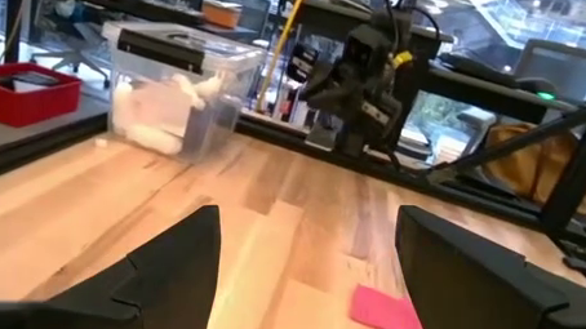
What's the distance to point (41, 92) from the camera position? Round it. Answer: about 244 cm
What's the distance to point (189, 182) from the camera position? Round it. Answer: about 53 cm
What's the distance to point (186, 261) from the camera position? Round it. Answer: about 8 cm
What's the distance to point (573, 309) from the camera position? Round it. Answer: about 6 cm
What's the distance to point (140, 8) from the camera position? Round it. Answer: about 211 cm
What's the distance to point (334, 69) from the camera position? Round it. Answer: about 60 cm
